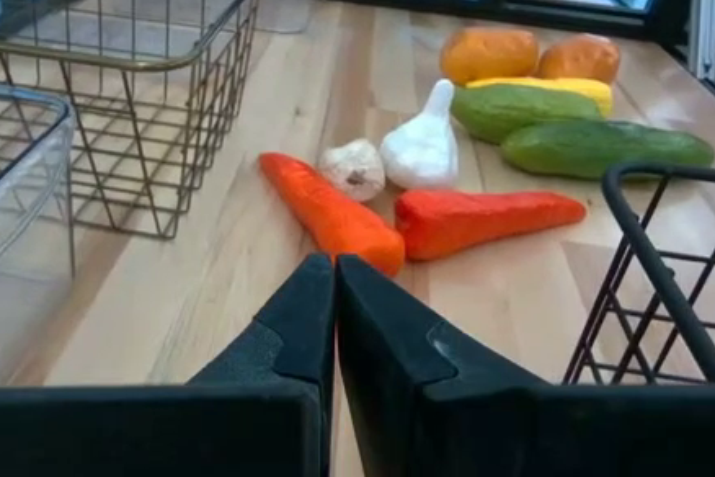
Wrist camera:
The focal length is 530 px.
(1) What's the distance to the carrot from the camera position in metres? Number only.
Solution: 0.302
